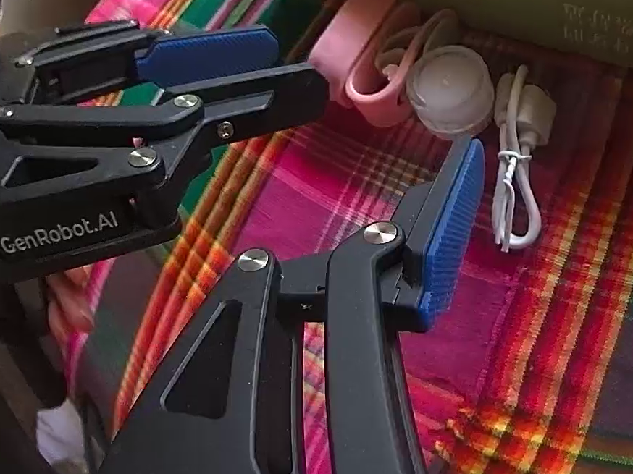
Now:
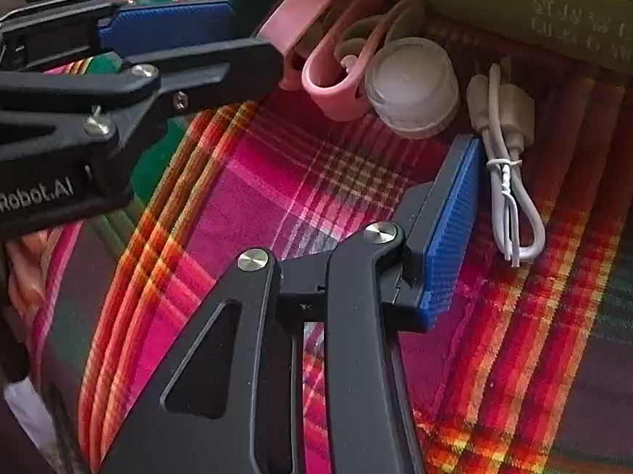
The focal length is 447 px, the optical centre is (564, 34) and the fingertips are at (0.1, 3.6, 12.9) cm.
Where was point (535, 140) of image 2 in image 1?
[552, 138]
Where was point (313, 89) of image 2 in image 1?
[356, 96]
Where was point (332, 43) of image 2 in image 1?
[372, 54]
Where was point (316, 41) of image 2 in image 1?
[357, 55]
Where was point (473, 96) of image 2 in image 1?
[499, 98]
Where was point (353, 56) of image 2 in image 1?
[394, 66]
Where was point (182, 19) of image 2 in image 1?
[222, 48]
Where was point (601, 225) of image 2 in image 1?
out of view
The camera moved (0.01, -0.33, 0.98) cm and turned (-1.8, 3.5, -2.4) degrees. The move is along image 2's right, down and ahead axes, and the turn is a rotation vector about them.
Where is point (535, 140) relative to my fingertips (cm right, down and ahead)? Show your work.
In image 1: (552, 138)
Lens distortion: small
Without the rotation = (552, 138) rotated by (1.8, -3.5, 2.4) degrees = (521, 123)
Shift in y = 123 - 140 = -17 px
Pixels from centre = 123 - 34 = 89 px
Depth = (focal length · move down - pixels from centre · move ahead) / shift = (447 · (-0.33) - 89 · 0.98) / (-17) = (-147.51 - 87.22) / (-17) = -234.73 / (-17) = 13.8 cm
Right of the camera = (x - centre x) · depth / focal length = (535 - 564) · 13.8 / 447 = -0.9 cm
Down from the camera = (y - centre y) · depth / focal length = (140 - 34) · 13.8 / 447 = 3.3 cm
Offset = (right, down, depth) - fingertips = (-0.9, 3.3, 13.8) - (0.1, 3.6, 12.9) = (-1.0, -0.3, 0.9) cm
Between the fingers? maybe
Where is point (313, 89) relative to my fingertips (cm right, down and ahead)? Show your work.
In image 1: (356, 96)
Lens distortion: too large to triangulate
Estimated depth ≈ 11.9 cm
Right of the camera ≈ -7.6 cm
Down from the camera ≈ 1.7 cm
Offset = (right, down, depth) - fingertips = (-7.6, 1.7, 11.9) - (0.1, 3.6, 12.9) = (-7.7, -1.9, -1.0) cm
Between the fingers? no
